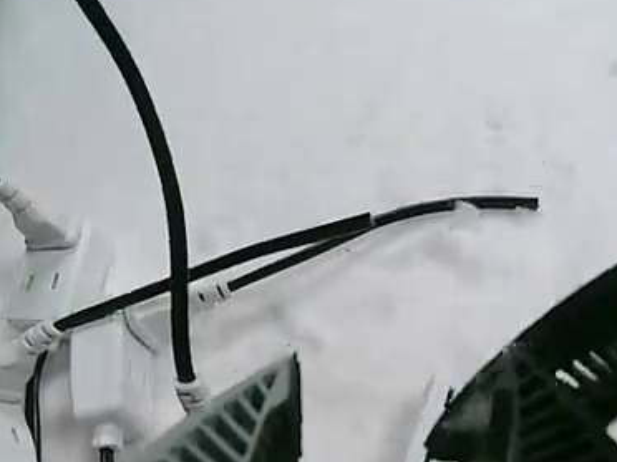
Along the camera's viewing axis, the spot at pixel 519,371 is 11.9 cm out.
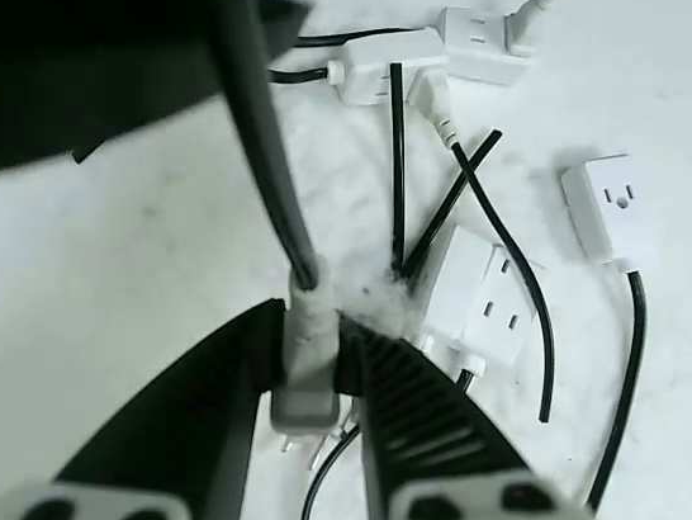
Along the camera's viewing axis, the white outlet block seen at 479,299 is 25.0 cm out.
